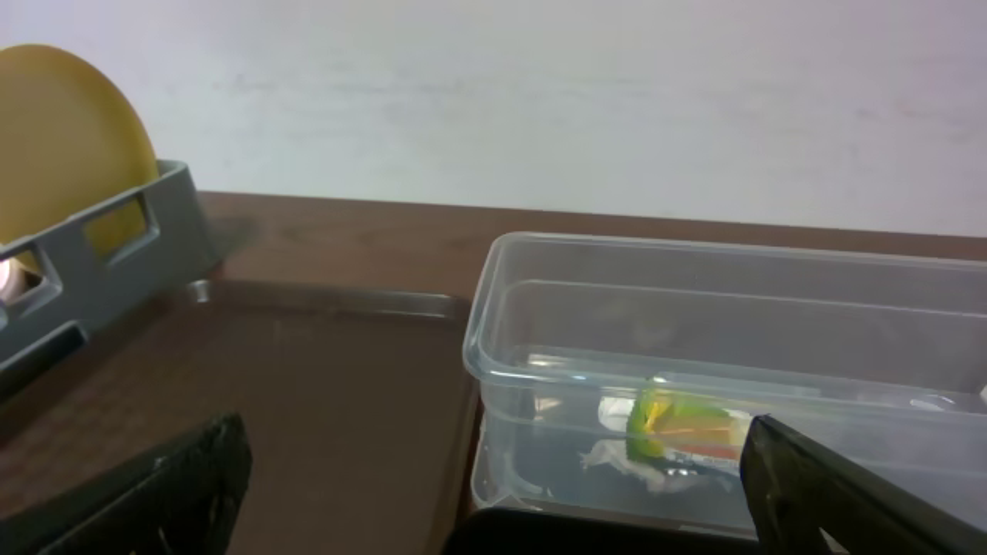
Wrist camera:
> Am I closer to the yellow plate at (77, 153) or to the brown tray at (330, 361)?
The brown tray
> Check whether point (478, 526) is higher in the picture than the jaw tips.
No
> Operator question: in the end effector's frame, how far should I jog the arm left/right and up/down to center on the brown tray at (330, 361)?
Left by 0.120 m, then down by 0.142 m
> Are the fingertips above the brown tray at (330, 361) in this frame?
No
